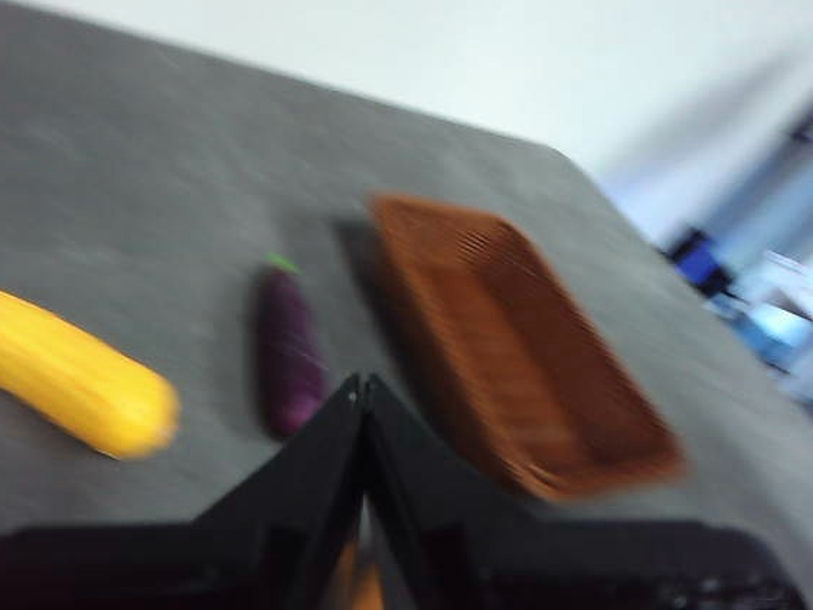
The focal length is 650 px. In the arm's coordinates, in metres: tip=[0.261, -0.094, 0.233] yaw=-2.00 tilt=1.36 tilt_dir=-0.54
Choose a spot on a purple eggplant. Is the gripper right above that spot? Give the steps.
Purple eggplant: at (289, 361)
Where the gripper would land: below the image
Error right in the image: about 0.039 m
Error up in the image: about 0.201 m
Image right, in the arm's axes = (cos(yaw), sin(yaw)) = (cos(-2.00), sin(-2.00)) = (-0.416, -0.909)
Image up, in the arm's axes = (-sin(yaw), cos(yaw)) = (0.909, -0.416)
Move = error right * image right + error up * image up = 0.039 * (-0.416, -0.909) + 0.201 * (0.909, -0.416) = (0.166, -0.119) m
Goal = tip + move = (0.261, -0.094) + (0.166, -0.119) = (0.427, -0.213) m
Distance to move = sqrt(0.166^2 + (-0.119)^2) = 0.204 m
Lined up (within 0.02 m)? 0.204 >= 0.02, so no
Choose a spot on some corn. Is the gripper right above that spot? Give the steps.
Corn: at (87, 387)
Where the gripper would land: below the image
Error right in the image: about -0.059 m
Error up in the image: about 0.134 m
Image right, in the arm's axes = (cos(yaw), sin(yaw)) = (cos(-2.00), sin(-2.00)) = (-0.416, -0.909)
Image up, in the arm's axes = (-sin(yaw), cos(yaw)) = (0.909, -0.416)
Move = error right * image right + error up * image up = -0.059 * (-0.416, -0.909) + 0.134 * (0.909, -0.416) = (0.146, -0.002) m
Goal = tip + move = (0.261, -0.094) + (0.146, -0.002) = (0.407, -0.096) m
Distance to move = sqrt(0.146^2 + (-0.002)^2) = 0.146 m
Lined up (within 0.02 m)? 0.146 >= 0.02, so no
